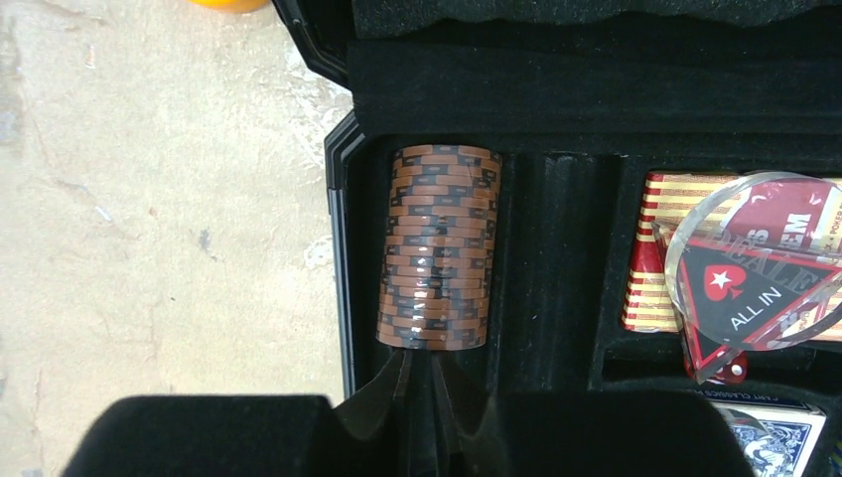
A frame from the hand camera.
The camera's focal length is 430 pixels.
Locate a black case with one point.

(338, 198)

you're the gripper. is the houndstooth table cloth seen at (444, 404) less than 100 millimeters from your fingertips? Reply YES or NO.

not in this picture

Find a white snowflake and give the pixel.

not visible

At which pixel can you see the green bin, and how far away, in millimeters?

green bin not visible

